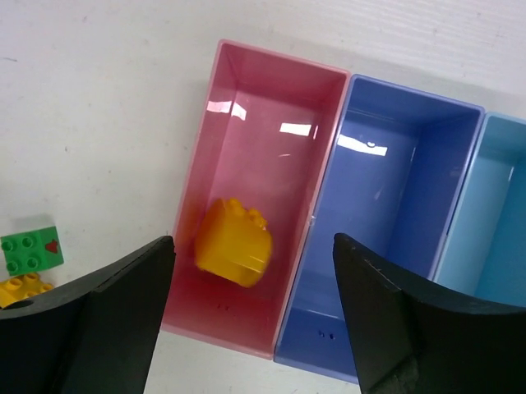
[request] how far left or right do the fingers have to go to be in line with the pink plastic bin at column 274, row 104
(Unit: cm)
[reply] Right 1.4 cm.
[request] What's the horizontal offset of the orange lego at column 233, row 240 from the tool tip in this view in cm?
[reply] Left 1.6 cm.
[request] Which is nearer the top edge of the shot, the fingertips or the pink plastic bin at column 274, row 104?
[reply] The pink plastic bin at column 274, row 104.
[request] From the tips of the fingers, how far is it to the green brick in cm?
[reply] 19.6 cm.
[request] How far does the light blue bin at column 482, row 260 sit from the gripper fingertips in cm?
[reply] 19.8 cm.
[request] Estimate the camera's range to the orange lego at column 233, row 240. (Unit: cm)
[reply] 22.0 cm.
